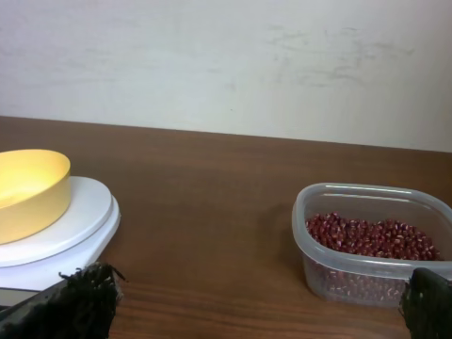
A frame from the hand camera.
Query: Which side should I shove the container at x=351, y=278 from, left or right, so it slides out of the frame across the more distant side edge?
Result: right
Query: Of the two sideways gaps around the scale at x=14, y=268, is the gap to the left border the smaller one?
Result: yes
